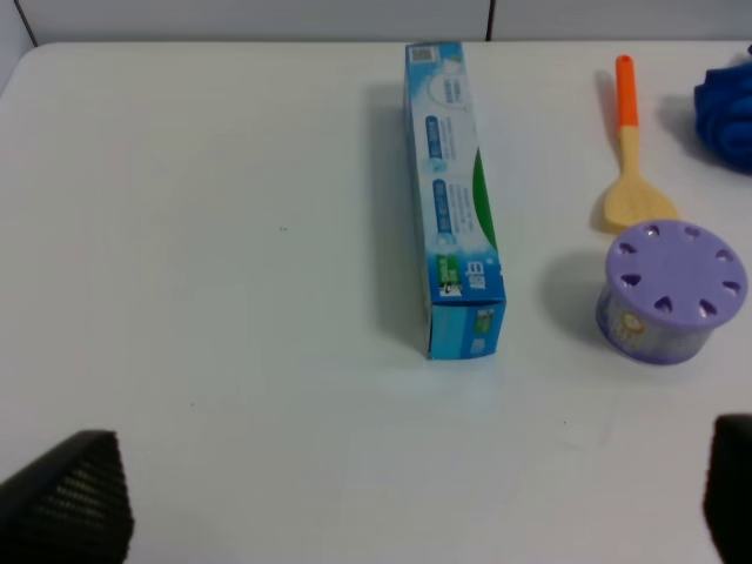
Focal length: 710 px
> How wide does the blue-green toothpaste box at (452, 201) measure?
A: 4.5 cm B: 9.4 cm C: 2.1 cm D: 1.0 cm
A: 4.5 cm
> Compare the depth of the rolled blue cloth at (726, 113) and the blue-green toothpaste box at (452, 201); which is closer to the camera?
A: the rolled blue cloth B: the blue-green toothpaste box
B: the blue-green toothpaste box
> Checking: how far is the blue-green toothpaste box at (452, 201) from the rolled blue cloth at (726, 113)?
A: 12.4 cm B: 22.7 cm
B: 22.7 cm
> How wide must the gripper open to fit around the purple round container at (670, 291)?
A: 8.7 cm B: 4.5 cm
A: 8.7 cm
